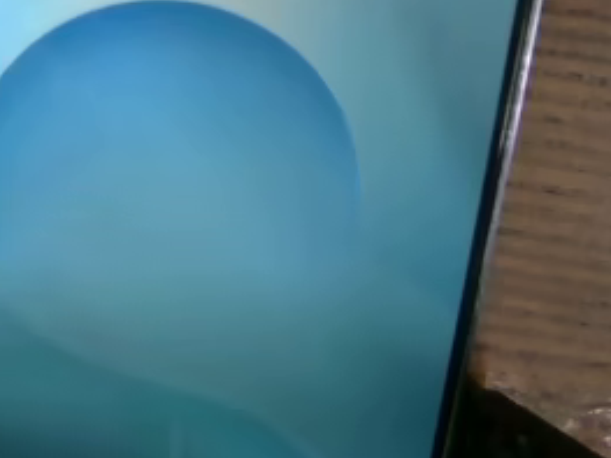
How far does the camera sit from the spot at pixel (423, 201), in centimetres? About 8cm
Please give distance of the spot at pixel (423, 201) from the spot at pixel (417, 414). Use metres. About 0.03m
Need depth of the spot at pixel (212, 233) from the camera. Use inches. About 3in
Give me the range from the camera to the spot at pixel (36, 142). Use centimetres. About 7cm
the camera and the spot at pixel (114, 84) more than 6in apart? No
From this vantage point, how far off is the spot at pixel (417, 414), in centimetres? About 9cm
